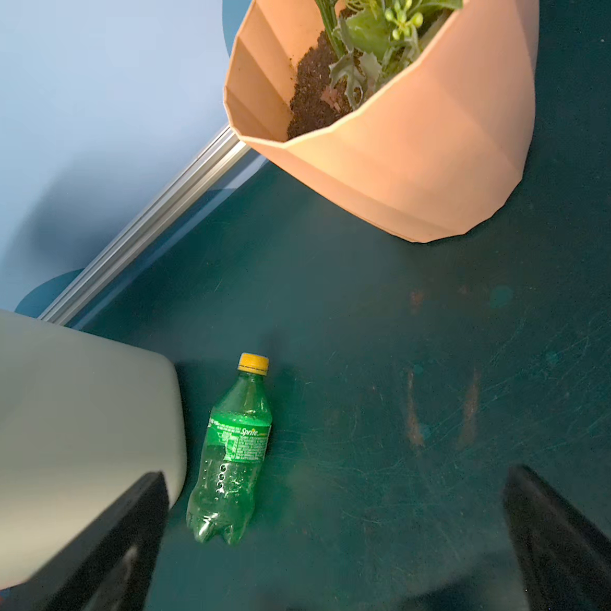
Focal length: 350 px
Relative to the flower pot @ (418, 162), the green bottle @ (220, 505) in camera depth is farther.
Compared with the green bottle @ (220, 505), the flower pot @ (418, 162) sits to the right in the photo.
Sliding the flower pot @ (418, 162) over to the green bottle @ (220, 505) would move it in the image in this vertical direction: down.
